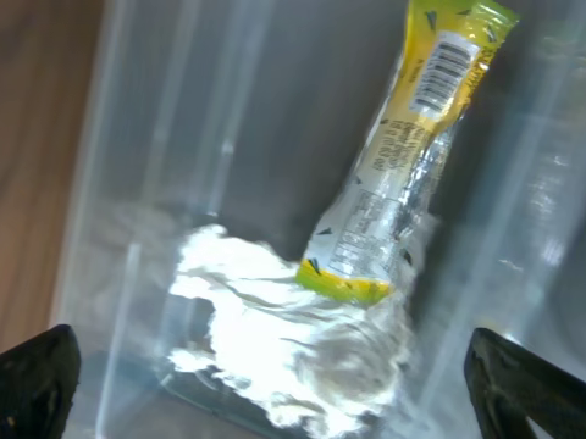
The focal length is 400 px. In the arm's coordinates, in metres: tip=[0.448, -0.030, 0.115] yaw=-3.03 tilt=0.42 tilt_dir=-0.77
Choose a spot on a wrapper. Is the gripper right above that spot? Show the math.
Wrapper: pixel (357, 255)
Spot straight below the gripper: (325, 270)
Gap right in the picture ~ 0.015 m
Gap up in the picture ~ 0.007 m
Picture right, in the arm's axes = (cos(yaw), sin(yaw)) = (cos(-3.03), sin(-3.03)) = (-0.994, -0.111)
Picture up, in the arm's axes = (-sin(yaw), cos(yaw)) = (0.111, -0.994)
Move = gap right * picture right + gap up * picture up = 0.015 * (-0.994, -0.111) + 0.007 * (0.111, -0.994) = (-0.014, -0.009) m
Target = tip + move = (0.448, -0.030) + (-0.014, -0.009) = (0.434, -0.039) m
Length of the move = sqrt((-0.014)**2 + (-0.009)**2) = 0.017 m
Lined up (within 0.02 m)? 0.017 < 0.02, so yes
